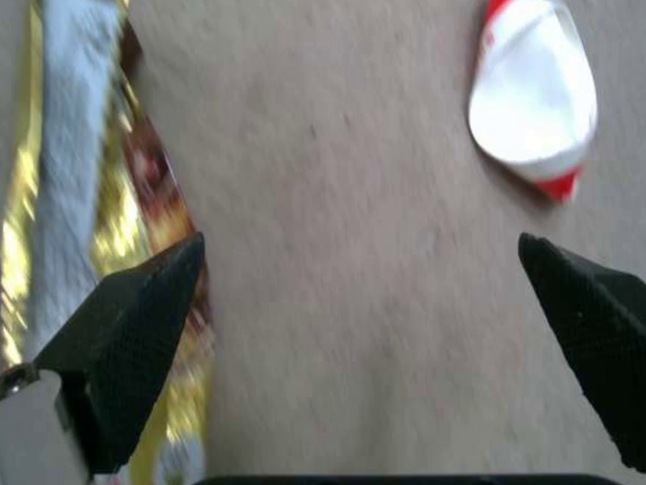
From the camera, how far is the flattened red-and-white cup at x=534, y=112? About 24.9cm
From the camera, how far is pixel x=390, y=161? About 23.3cm
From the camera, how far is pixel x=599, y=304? About 8.6cm
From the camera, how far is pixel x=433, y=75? About 25.9cm
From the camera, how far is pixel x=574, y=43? About 23.3cm
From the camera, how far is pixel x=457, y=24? About 27.9cm
